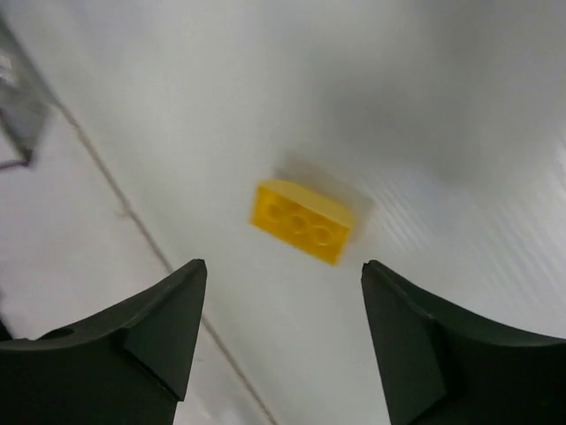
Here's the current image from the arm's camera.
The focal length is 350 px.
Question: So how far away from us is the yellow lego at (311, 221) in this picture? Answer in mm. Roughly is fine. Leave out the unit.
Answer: 206

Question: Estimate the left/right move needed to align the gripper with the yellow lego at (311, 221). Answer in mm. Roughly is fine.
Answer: right by 16

